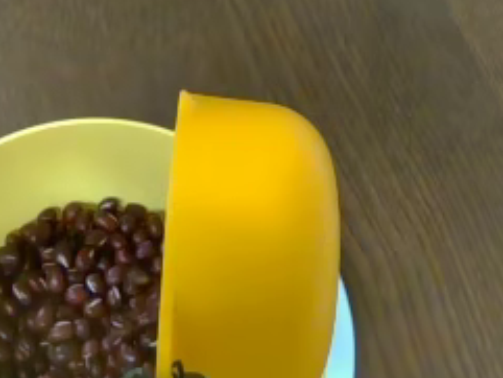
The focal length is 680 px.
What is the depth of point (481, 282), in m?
0.273
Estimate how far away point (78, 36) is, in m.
0.302
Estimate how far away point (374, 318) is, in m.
0.264
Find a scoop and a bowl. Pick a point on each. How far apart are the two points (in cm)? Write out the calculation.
Scoop: at (253, 201), depth ≈ 11.8 cm
Bowl: at (78, 159), depth ≈ 20.6 cm
Offset in the image plane ≈ 4.3 cm
Depth offset = 20.6 − 11.8 = 8.8 cm
Total distance = √(offset in the image plane² + depth offset²) = √(4.3² + 8.8²) = 9.8 cm
